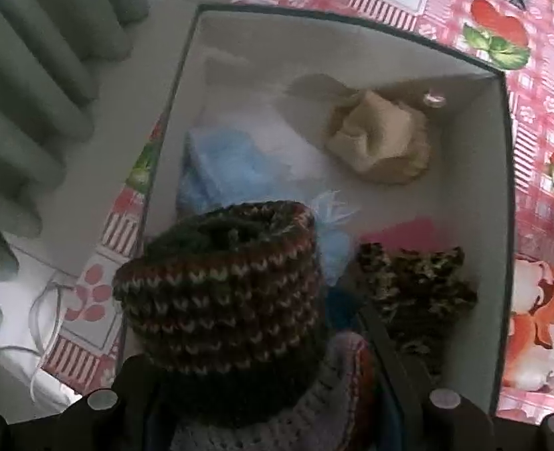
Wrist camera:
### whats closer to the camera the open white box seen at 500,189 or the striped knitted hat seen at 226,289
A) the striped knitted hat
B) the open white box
A)

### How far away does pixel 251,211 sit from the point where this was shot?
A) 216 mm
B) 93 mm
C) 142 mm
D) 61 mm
B)

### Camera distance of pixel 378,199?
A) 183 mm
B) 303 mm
B)

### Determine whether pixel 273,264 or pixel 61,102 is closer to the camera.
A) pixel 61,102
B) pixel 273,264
B)

